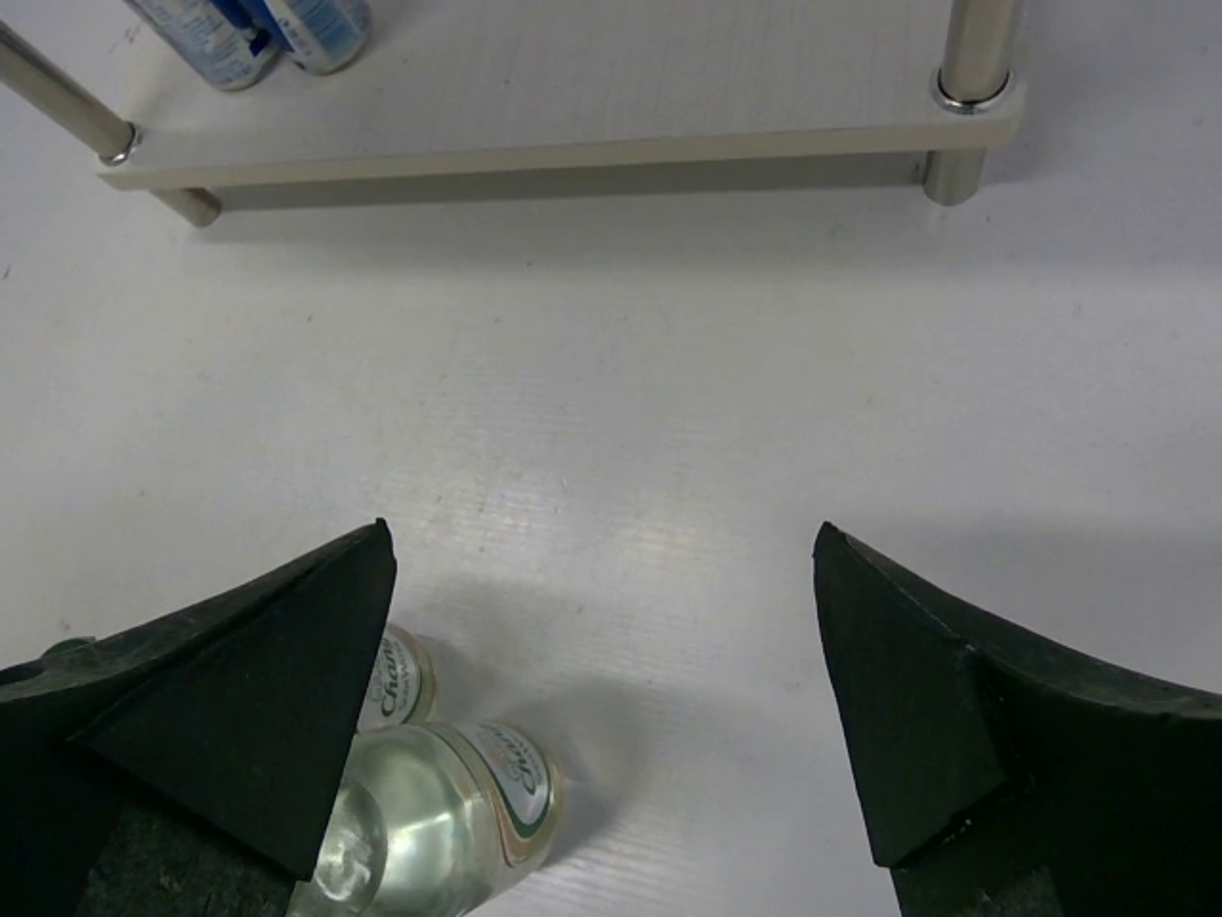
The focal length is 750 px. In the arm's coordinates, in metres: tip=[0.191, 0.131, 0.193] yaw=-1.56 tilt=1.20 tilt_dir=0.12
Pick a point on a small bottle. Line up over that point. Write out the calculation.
Small bottle: pixel (447, 810)
Where the gripper would land: (742, 626)
Error right in the image ≈ -0.076 m
Error up in the image ≈ -0.062 m
Image right, in the arm's axes = (cos(yaw), sin(yaw)) = (cos(-1.56), sin(-1.56)) = (0.011, -1.000)
Image up, in the arm's axes = (-sin(yaw), cos(yaw)) = (1.000, 0.011)
Move = error right * image right + error up * image up = -0.076 * (0.011, -1.000) + (-0.062) * (1.000, 0.011) = (-0.063, 0.075) m
New position = tip + move = (0.191, 0.131) + (-0.063, 0.075) = (0.128, 0.206) m
Distance to move = sqrt((-0.063)^2 + 0.075^2) = 0.098 m
Lined up before moving (within 0.02 m)? 0.098 >= 0.02, so no
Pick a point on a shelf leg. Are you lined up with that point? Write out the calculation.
Shelf leg: pixel (100, 119)
Where the gripper would land: (742, 626)
Error right in the image ≈ -0.331 m
Error up in the image ≈ 0.274 m
Image right, in the arm's axes = (cos(yaw), sin(yaw)) = (cos(-1.56), sin(-1.56)) = (0.011, -1.000)
Image up, in the arm's axes = (-sin(yaw), cos(yaw)) = (1.000, 0.011)
Move = error right * image right + error up * image up = -0.331 * (0.011, -1.000) + 0.274 * (1.000, 0.011) = (0.270, 0.334) m
New position = tip + move = (0.191, 0.131) + (0.270, 0.334) = (0.461, 0.465) m
Distance to move = sqrt(0.270^2 + 0.334^2) = 0.429 m
Lined up (within 0.02 m)? 0.429 >= 0.02, so no
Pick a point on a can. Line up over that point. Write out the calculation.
Can: pixel (214, 37)
Where the gripper would land: (742, 626)
Error right in the image ≈ -0.250 m
Error up in the image ≈ 0.300 m
Image right, in the arm's axes = (cos(yaw), sin(yaw)) = (cos(-1.56), sin(-1.56)) = (0.011, -1.000)
Image up, in the arm's axes = (-sin(yaw), cos(yaw)) = (1.000, 0.011)
Move = error right * image right + error up * image up = -0.250 * (0.011, -1.000) + 0.300 * (1.000, 0.011) = (0.297, 0.253) m
New position = tip + move = (0.191, 0.131) + (0.297, 0.253) = (0.488, 0.384) m
Distance to move = sqrt(0.297^2 + 0.253^2) = 0.390 m
Lined up before moving (within 0.02 m)? 0.390 >= 0.02, so no
